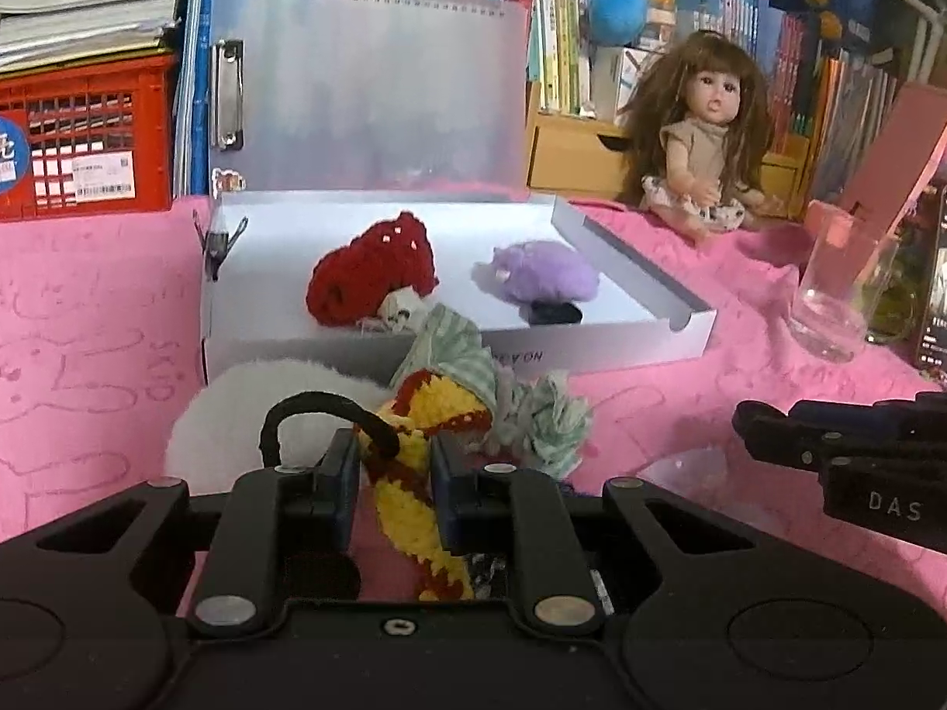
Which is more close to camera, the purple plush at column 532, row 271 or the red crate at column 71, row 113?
The purple plush.

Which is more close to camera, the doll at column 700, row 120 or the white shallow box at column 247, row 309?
The white shallow box.

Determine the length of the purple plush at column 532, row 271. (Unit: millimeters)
65 mm.

